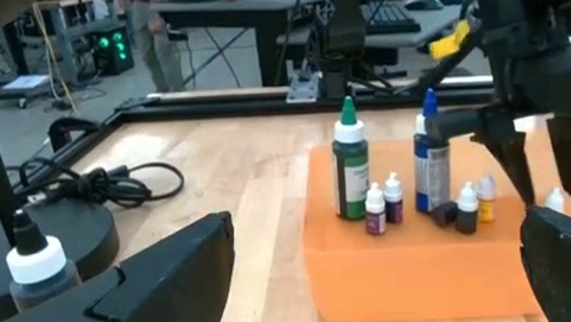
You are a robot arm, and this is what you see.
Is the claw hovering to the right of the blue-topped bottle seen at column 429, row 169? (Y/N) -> N
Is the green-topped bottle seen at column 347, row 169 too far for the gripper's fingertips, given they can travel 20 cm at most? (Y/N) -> Y
